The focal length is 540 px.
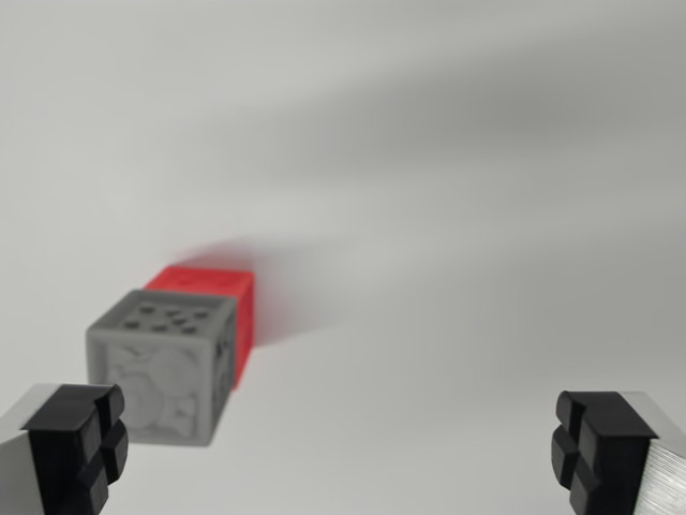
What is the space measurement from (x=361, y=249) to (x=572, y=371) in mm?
159

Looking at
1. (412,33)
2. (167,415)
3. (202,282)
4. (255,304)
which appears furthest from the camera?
(255,304)

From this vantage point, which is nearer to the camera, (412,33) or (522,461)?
(412,33)

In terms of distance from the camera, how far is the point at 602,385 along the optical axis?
0.35 meters

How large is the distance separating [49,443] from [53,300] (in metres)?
0.29

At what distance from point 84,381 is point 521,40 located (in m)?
0.34

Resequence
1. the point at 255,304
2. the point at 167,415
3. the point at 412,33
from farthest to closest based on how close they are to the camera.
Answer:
the point at 255,304 > the point at 412,33 > the point at 167,415

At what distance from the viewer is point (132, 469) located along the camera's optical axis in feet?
1.23

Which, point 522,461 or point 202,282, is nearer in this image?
point 202,282

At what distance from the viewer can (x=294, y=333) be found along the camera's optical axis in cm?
34.7

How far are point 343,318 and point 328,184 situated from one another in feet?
0.28

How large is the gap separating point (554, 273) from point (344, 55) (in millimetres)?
180

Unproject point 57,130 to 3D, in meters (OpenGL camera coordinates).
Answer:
(-0.168, 0.074, -0.313)

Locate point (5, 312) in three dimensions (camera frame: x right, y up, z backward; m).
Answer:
(-0.218, -0.034, -0.345)

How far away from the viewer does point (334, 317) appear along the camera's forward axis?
344 mm

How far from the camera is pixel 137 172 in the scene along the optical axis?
319 mm

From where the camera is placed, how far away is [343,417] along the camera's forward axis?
363 mm

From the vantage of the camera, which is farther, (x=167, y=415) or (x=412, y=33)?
(x=412, y=33)

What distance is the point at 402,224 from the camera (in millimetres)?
327

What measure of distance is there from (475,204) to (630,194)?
0.09 meters

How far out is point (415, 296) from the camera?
1.113ft

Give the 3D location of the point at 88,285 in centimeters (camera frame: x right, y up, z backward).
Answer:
(-16.3, -1.7, -33.9)

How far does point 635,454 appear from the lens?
3.60 inches
